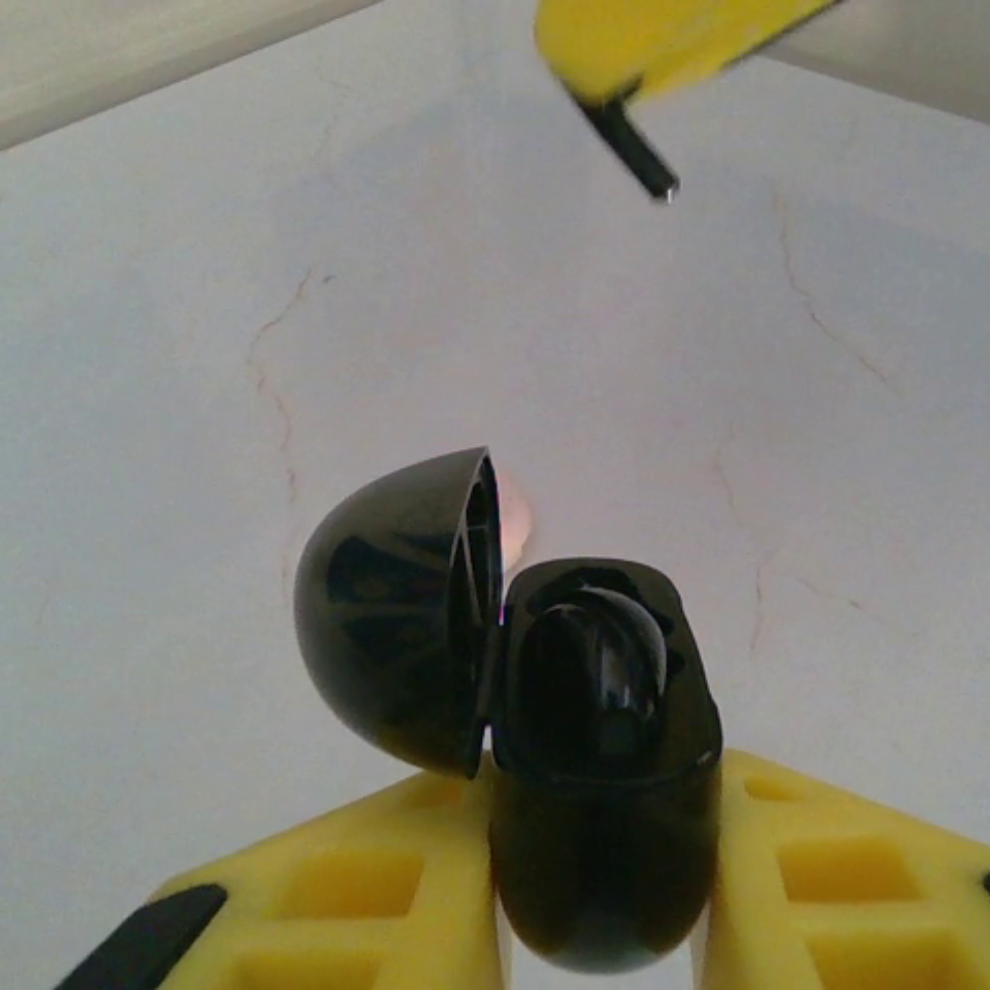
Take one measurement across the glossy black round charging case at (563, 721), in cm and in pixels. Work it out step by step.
Physical span ~ 4.7 cm
Edge pixels: (370, 485), (706, 895)
Span in pixels = sqrt((706 - 370)**2 + (895 - 485)**2) = 530 px
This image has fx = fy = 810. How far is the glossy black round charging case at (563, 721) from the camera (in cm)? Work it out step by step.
Distance from the camera = focal length * physical span / span in pixels = 810 * 4.7 / 530 = 7.2 cm
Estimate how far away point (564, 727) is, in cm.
6.6
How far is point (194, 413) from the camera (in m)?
0.327
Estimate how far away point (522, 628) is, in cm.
7.6
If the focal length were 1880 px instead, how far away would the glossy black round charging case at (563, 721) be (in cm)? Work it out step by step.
Distance from the camera = focal length * physical span / span in pixels = 1880 * 4.7 / 530 = 16.7 cm
